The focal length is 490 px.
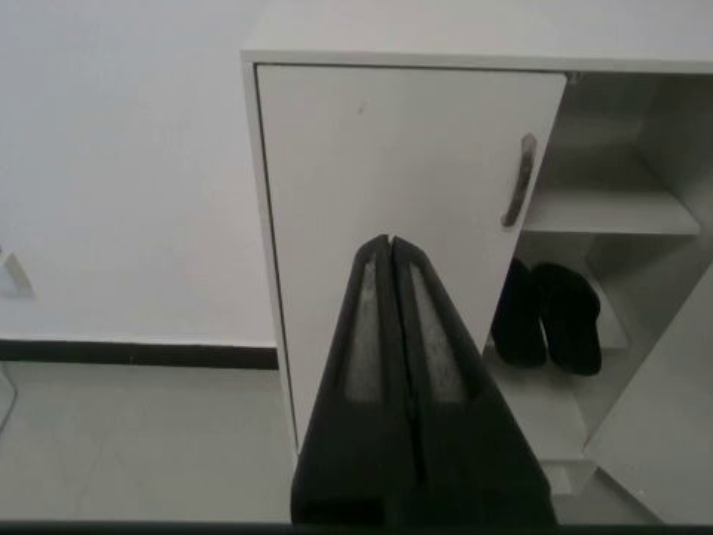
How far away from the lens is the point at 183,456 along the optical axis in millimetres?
824

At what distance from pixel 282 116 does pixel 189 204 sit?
0.402 metres

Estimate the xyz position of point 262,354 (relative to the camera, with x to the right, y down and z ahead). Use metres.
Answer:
(-0.180, 0.165, 0.927)

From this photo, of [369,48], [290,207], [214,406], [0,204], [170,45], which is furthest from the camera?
[214,406]

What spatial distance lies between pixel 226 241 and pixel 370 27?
1.508ft

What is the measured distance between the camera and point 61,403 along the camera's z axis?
882mm

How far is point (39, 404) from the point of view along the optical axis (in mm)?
878

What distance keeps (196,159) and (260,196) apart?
0.311m

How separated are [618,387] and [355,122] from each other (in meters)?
0.528

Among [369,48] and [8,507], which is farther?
[8,507]

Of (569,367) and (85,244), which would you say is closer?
(569,367)

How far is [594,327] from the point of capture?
642 mm

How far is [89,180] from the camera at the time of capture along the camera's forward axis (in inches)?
27.05

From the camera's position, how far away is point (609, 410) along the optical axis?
0.643m

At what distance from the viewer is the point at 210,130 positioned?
0.636 m

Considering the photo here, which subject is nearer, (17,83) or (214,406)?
(17,83)

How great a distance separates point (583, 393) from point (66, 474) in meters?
0.845

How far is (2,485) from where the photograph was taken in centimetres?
77.9

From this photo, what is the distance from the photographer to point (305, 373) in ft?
1.861

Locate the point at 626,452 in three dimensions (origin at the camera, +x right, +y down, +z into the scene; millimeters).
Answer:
(365, 251, 660)

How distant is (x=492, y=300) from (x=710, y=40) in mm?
273

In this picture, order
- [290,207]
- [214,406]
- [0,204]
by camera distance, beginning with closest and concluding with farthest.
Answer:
1. [290,207]
2. [0,204]
3. [214,406]

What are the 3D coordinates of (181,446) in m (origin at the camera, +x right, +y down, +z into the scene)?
(-0.302, 0.309, 0.836)
